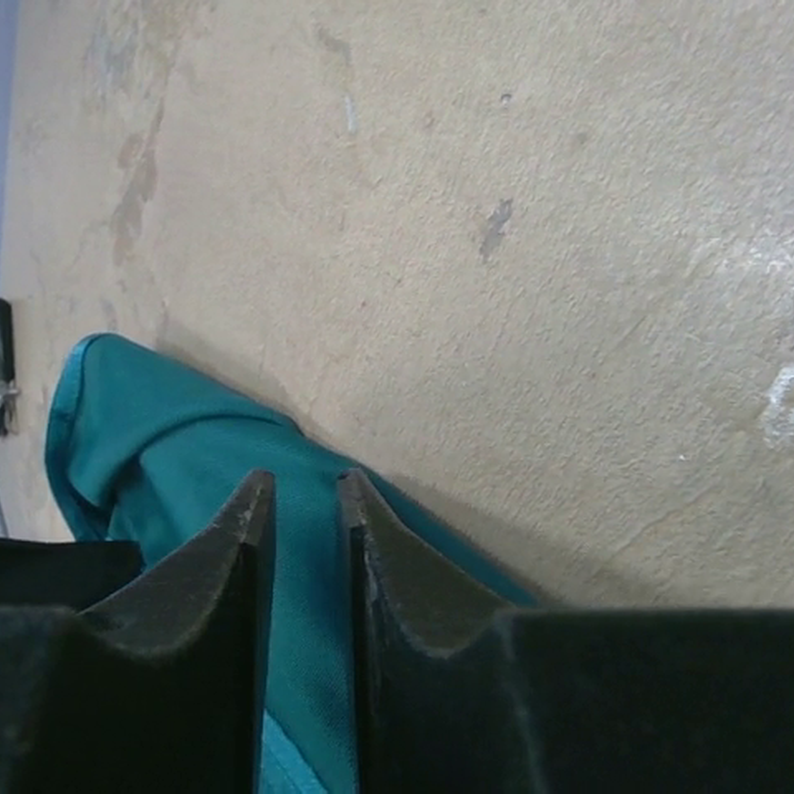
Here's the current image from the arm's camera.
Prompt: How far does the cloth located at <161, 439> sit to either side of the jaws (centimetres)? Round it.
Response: Approximately 4 cm left.

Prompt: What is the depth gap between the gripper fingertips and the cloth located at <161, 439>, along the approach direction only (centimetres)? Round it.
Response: It's 4 cm.

